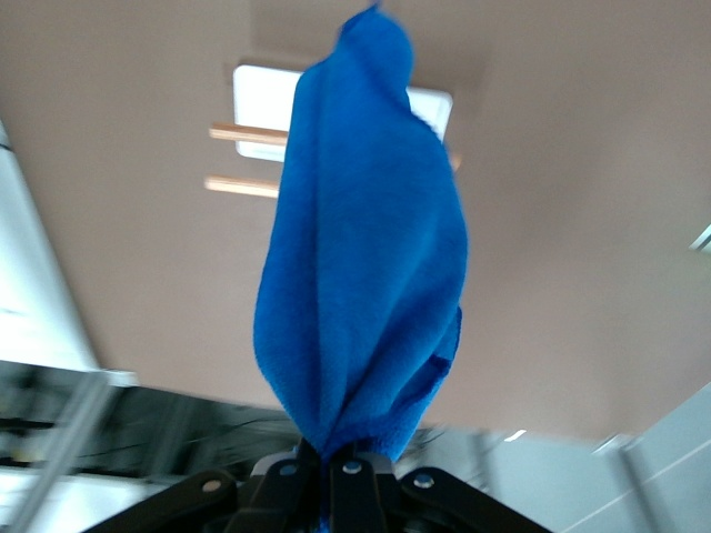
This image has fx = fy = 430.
gripper aperture needed for the blue cloth? Report lengths in m.
The blue cloth measures 0.072 metres across.

